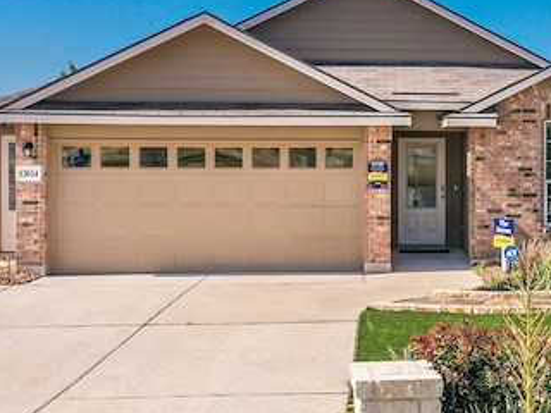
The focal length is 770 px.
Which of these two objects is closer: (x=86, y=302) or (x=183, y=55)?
(x=86, y=302)

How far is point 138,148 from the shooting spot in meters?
14.8

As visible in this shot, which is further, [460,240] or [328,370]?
[460,240]

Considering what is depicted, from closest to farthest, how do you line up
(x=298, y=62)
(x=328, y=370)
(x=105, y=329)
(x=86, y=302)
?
(x=328, y=370) < (x=105, y=329) < (x=86, y=302) < (x=298, y=62)

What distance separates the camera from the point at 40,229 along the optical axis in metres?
14.6

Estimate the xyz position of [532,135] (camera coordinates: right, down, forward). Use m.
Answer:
(4.97, -1.39, 14.39)

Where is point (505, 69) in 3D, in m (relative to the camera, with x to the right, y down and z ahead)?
(5.35, -3.20, 17.43)

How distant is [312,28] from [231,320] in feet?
32.8

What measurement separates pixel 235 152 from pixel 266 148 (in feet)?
1.92

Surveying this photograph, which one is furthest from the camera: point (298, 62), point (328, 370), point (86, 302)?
point (298, 62)

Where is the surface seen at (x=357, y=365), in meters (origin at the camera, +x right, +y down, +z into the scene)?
(0.49, 0.95, 4.56)

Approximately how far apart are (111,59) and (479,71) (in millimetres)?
8062

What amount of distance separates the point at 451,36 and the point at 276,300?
30.4 feet

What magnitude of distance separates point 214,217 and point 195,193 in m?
0.57

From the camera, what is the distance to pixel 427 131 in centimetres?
1653

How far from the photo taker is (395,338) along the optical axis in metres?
8.64

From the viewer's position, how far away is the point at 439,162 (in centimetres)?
1671

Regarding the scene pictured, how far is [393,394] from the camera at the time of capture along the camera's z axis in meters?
4.14

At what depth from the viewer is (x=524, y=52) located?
17772 millimetres

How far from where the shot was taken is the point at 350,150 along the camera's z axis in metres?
14.6

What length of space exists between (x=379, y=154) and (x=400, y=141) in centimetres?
265

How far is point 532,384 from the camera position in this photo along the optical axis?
162 inches
